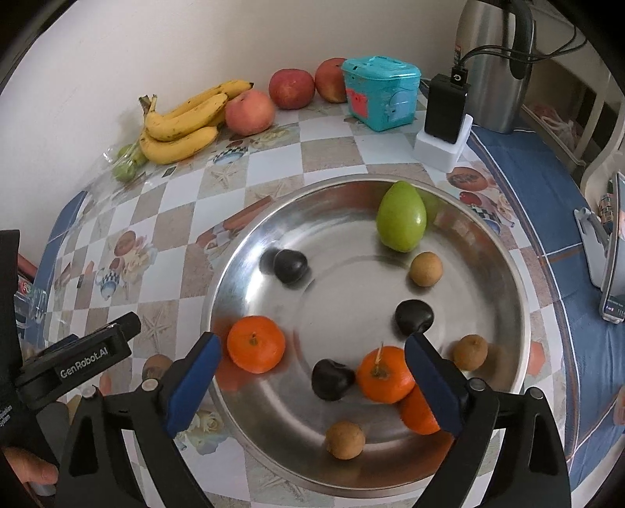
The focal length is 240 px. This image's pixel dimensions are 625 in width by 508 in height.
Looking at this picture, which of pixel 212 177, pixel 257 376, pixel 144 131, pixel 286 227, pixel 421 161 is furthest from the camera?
pixel 144 131

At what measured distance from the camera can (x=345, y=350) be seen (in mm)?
163

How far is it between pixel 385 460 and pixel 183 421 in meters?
0.13

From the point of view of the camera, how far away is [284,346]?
6.22 inches

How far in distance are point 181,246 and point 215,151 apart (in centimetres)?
16.3

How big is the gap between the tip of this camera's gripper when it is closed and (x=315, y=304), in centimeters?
5.4

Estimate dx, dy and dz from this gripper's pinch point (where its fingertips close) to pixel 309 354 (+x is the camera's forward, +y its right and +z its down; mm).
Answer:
(37, -2, 25)

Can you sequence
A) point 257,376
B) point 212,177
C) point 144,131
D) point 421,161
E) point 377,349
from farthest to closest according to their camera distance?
point 144,131
point 212,177
point 421,161
point 257,376
point 377,349

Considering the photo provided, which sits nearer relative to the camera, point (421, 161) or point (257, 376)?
point (257, 376)

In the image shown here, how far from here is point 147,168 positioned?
1.133 ft

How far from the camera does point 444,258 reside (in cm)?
17.3

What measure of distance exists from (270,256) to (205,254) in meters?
0.08

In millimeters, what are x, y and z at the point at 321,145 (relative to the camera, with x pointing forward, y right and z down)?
(259, 13, -147)

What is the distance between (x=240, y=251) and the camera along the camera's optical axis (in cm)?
17.9

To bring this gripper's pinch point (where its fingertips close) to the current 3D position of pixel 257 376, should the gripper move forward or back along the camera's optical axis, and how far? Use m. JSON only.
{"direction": "forward", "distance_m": 0.031}

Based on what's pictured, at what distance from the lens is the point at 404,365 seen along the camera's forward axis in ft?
0.40

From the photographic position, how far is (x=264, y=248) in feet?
0.62

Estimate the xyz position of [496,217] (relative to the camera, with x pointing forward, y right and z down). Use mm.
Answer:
(181, 184, -51)

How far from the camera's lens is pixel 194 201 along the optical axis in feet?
0.85

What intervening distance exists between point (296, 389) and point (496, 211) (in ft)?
0.81

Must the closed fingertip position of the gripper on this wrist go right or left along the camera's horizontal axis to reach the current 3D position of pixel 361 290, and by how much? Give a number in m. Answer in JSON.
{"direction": "right", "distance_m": 0.038}

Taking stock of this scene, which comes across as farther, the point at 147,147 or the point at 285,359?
the point at 147,147

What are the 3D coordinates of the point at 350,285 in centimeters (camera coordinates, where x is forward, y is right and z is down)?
(18.3, 3.1, 1.3)

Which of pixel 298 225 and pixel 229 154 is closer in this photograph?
pixel 298 225

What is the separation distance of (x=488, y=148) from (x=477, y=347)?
0.27m

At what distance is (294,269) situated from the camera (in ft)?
0.59

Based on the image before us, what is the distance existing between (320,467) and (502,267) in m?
0.19
